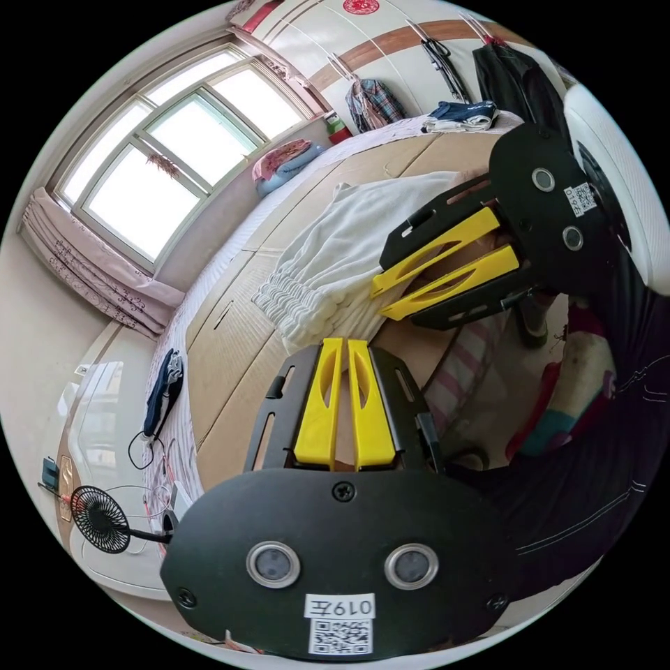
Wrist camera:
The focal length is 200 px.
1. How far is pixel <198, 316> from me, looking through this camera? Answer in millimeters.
Roughly 968 mm.
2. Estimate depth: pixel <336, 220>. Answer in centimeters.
Roughly 40.0 cm.
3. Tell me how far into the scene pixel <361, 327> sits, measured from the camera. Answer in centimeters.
Roughly 27.5 cm.
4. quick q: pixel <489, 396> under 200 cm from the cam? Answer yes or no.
Yes.
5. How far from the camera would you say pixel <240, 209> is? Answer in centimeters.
Roughly 202.4 cm.
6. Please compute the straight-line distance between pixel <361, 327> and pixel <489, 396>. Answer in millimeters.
Roughly 850 mm.
